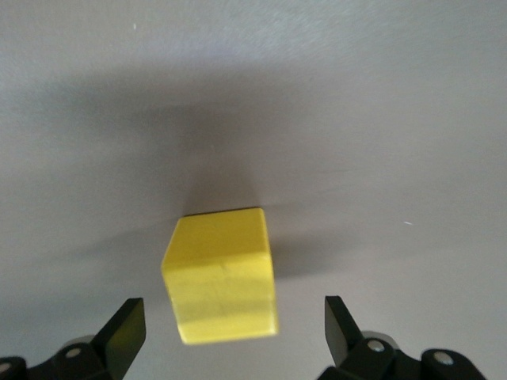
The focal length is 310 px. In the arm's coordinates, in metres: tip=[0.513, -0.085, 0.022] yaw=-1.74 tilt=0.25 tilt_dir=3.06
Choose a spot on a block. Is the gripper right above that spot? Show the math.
Block: pixel (222, 276)
Going straight down, the gripper lands at: (235, 302)
Error right in the image ≈ -0.004 m
Error up in the image ≈ 0.032 m
Image right, in the arm's axes = (cos(yaw), sin(yaw)) = (cos(-1.74), sin(-1.74)) = (-0.168, -0.986)
Image up, in the arm's axes = (-sin(yaw), cos(yaw)) = (0.986, -0.168)
Move = error right * image right + error up * image up = -0.004 * (-0.168, -0.986) + 0.032 * (0.986, -0.168) = (0.032, -0.001) m
Goal = tip + move = (0.513, -0.085) + (0.032, -0.001) = (0.545, -0.086) m
Distance to move = sqrt(0.032^2 + (-0.001)^2) = 0.032 m
Lined up (within 0.02 m)? 0.032 >= 0.02, so no
